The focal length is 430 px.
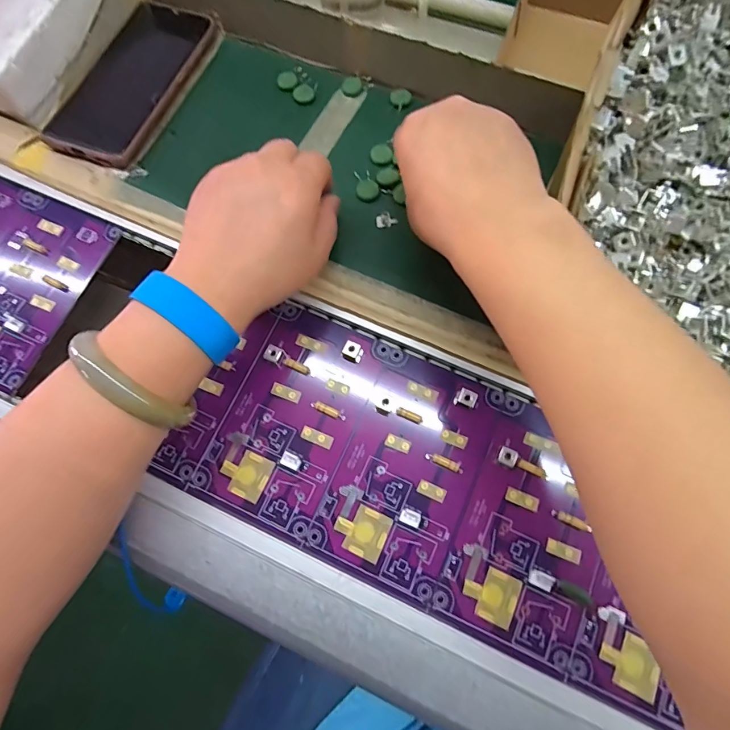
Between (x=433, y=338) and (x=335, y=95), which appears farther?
(x=335, y=95)

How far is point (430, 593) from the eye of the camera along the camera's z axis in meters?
0.255

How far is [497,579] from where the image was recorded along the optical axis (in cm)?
25.6

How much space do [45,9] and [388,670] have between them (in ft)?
1.761

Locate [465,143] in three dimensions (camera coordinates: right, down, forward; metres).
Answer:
(0.050, -0.110, 0.211)

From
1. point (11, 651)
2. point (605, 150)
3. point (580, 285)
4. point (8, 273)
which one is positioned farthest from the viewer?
point (8, 273)

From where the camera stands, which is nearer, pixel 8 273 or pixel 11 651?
pixel 11 651

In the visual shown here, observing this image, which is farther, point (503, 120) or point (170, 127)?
point (170, 127)

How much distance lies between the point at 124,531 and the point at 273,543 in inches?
3.57

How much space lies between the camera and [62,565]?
20.0 centimetres

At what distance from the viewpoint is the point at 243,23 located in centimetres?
37.3

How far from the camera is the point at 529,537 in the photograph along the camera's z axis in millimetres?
263

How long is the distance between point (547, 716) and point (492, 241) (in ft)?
0.816

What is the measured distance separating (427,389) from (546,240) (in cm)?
13.6

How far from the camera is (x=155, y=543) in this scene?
0.840 ft

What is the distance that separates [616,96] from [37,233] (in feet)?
1.374

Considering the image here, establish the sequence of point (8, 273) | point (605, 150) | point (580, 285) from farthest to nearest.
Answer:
point (8, 273)
point (605, 150)
point (580, 285)

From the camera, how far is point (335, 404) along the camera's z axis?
0.288 m

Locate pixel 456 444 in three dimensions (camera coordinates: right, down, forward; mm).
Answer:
(60, 52, 280)

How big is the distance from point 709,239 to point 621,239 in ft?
0.170

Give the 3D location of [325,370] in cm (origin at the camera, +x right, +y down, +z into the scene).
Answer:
(-2.7, 0.4, 29.6)

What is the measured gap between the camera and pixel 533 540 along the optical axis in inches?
10.32

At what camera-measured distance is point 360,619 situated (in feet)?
0.795
